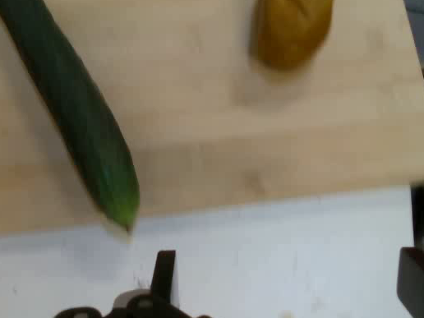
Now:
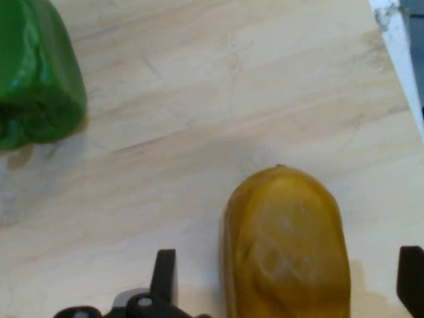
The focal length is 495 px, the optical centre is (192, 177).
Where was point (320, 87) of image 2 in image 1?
out of view
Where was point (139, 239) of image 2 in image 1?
[201, 2]
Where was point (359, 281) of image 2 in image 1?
[340, 39]
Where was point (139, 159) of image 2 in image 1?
out of view
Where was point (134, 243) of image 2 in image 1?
[198, 4]
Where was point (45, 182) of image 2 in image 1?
out of view
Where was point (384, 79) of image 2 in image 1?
out of view
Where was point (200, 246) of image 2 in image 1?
[241, 10]
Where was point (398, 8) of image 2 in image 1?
out of view
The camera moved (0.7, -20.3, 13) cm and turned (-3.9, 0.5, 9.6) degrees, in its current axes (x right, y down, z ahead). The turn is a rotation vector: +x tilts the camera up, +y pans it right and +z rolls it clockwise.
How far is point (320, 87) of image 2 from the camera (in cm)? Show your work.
Match in image 1: out of view, so can't triangulate
Depth ≈ 27.2 cm
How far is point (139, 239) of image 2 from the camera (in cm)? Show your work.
Match in image 1: (201, 2)
Lens distortion: small
Without the rotation = (201, 2) rotated by (3.9, -0.5, -9.6) degrees = (164, -35)
Shift in y = -35 - 239 = -274 px
Pixels from centre = -35 - 177 = -212 px
Depth = (focal length * move down - pixels from centre * move ahead) / shift = (495 * (-20.3) - (-212) * 13) / (-274) = (-10048.5 - (-2756)) / (-274) = -7292.5 / (-274) = 26.6 cm
